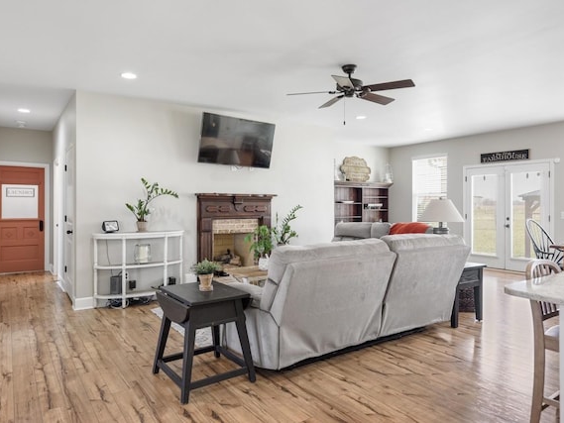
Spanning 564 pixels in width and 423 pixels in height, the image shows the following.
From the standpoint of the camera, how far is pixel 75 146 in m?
4.79

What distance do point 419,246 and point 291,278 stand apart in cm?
129

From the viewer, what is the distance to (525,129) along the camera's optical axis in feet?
23.8

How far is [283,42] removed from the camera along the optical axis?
3.44 meters

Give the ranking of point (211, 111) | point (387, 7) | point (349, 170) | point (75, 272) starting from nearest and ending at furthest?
point (387, 7), point (75, 272), point (211, 111), point (349, 170)

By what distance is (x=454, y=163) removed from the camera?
836cm

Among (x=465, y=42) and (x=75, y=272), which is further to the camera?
(x=75, y=272)

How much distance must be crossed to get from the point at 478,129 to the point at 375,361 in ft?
18.9

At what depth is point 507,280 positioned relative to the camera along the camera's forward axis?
21.3 ft

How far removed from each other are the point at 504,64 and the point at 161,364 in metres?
4.10

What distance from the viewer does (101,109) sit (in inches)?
194

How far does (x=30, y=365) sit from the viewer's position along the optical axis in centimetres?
303

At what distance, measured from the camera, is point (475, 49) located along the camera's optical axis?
3628 millimetres

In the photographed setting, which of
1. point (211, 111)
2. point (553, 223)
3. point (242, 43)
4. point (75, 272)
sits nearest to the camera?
point (242, 43)

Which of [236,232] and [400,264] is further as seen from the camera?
[236,232]

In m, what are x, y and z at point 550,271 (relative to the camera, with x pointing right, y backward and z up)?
(1.55, -2.37, -0.35)

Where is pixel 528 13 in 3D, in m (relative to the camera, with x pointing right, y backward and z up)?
(1.77, -2.96, 1.43)

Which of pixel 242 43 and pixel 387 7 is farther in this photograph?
pixel 242 43

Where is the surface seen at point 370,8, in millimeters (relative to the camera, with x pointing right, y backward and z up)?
(621, -2875, 1432)

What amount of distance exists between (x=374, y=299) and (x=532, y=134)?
5.78m

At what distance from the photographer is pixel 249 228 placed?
20.3ft

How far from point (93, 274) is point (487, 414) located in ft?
14.0

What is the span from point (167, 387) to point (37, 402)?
763mm
